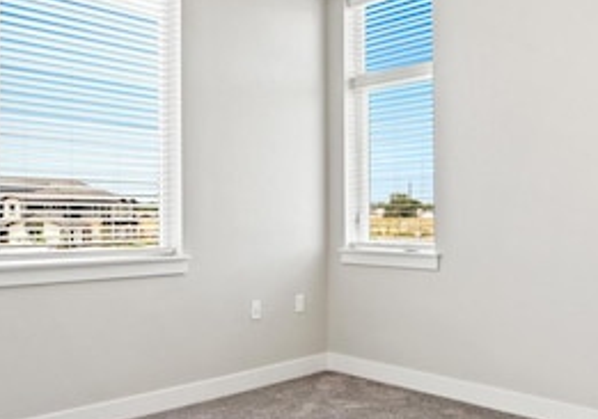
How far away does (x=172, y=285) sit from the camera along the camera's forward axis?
3912 millimetres

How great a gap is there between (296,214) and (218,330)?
971 mm

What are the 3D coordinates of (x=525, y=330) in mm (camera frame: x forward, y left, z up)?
(3778, -1195, -649)

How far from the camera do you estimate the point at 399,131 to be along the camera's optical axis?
451 centimetres

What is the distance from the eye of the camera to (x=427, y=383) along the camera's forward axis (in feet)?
13.8

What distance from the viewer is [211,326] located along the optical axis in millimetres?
4094

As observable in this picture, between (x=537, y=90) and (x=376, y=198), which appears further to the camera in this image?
(x=376, y=198)

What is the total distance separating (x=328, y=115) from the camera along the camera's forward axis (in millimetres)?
4852

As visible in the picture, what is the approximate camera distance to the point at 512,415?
3.73m

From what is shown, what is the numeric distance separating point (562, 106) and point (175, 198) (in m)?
2.10

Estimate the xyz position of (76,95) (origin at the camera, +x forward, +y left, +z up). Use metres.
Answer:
(3.60, 1.13, 0.57)

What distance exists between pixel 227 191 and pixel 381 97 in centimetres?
120

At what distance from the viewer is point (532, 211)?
3774 mm

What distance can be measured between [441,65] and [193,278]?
189 centimetres

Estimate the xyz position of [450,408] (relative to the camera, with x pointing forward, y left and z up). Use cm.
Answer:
(384, -82, -109)

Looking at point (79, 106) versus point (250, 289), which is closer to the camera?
point (79, 106)

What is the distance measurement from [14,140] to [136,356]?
1.26m

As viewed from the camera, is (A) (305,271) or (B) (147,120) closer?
(B) (147,120)

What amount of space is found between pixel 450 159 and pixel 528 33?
0.79m

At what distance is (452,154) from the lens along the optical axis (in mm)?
4162

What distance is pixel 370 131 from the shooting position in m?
4.70
